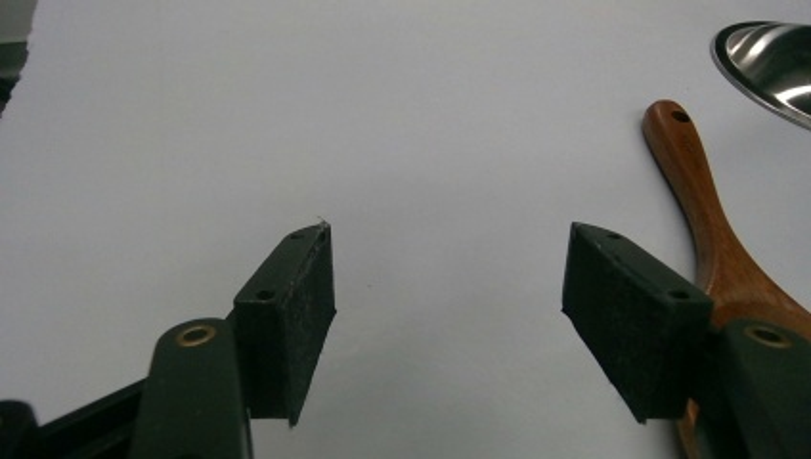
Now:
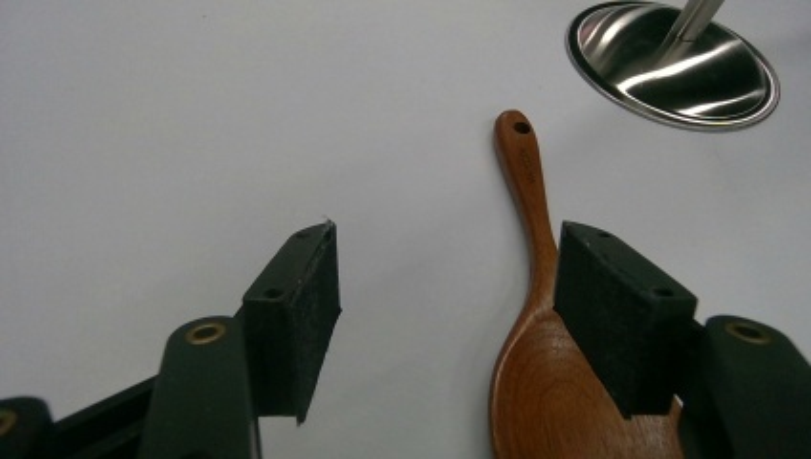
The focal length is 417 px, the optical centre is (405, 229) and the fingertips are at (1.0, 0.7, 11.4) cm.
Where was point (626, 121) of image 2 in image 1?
[788, 131]
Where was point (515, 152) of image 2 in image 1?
[675, 137]
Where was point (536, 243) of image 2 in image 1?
[710, 226]
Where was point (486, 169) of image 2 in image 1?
[636, 155]
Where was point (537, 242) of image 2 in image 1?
[711, 224]
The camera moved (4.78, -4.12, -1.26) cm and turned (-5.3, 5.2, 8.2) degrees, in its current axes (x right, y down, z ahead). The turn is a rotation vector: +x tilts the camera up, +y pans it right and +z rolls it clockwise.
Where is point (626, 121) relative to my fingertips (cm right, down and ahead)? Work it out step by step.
Same point in image 1: (788, 131)
Lens distortion: small
With the camera's turn undone = (788, 131) rotated by (5.3, -5.2, -8.2) degrees = (715, 49)
Shift in x = 715 − 626 = 89 px
Pixels from centre = 715 − 405 = 310 px
Depth = (focal length × move right − pixels from centre × move ahead) / shift = (417 × 4.78 − 310 × (-1.26)) / 89 = (1993.26 − (-390.6)) / 89 = 2383.86 / 89 = 26.8 cm
Right of the camera ≈ 14.4 cm
Down from the camera ≈ -7.0 cm
From the fingertips = (right, down, depth) − fingertips = (14.4, -7.0, 26.8) − (1.0, 0.7, 11.4) = (13.4, -7.7, 15.4) cm
If I closed now, would that point be between the fingertips? no
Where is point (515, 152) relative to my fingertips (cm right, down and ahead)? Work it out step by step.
Same point in image 1: (675, 137)
Lens distortion: small
With the camera's turn undone = (675, 137) rotated by (5.3, -5.2, -8.2) degrees = (613, 67)
Shift in x = 613 − 515 = 98 px
Pixels from centre = 613 − 405 = 208 px
Depth = (focal length × move right − pixels from centre × move ahead) / shift = (417 × 4.78 − 208 × (-1.26)) / 98 = (1993.26 − (-262.08)) / 98 = 2255.34 / 98 = 23.0 cm
Right of the camera = (x − centre x) × depth / focal length = (515 − 405) × 23.0 / 417 = 6.1 cm
Down from the camera = (y − centre y) × depth / focal length = (152 − 229) × 23.0 / 417 = -4.2 cm
From the fingertips = (right, down, depth) − fingertips = (6.1, -4.2, 23.0) − (1.0, 0.7, 11.4) = (5.1, -4.9, 11.6) cm
If I closed now, would that point be between the fingertips? no
